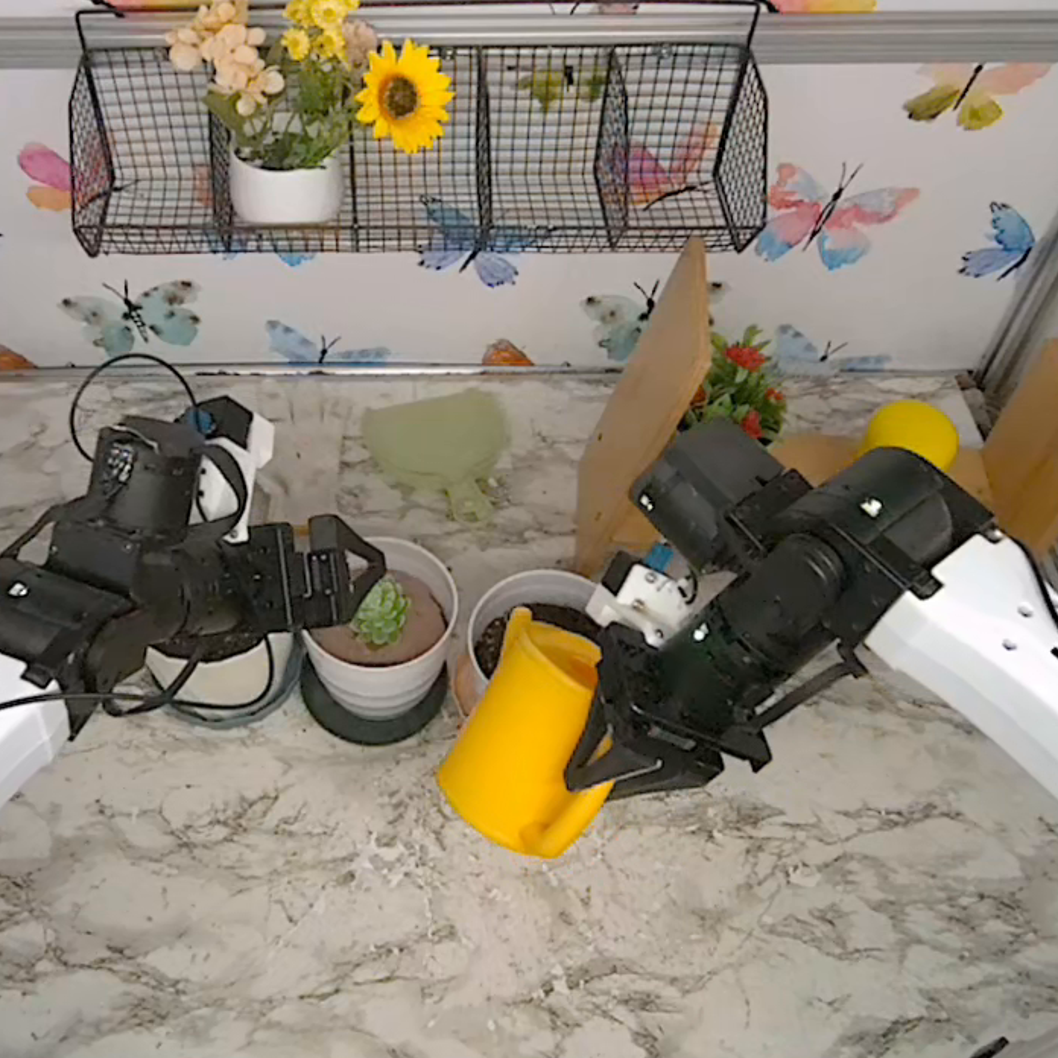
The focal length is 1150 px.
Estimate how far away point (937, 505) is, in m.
0.510
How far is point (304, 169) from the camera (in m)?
0.912
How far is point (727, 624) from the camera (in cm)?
59.8
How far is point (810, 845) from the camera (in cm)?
90.9
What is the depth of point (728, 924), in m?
0.872
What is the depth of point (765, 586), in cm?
53.4
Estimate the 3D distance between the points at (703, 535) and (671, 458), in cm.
4.3
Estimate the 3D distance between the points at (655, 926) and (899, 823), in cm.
22.3
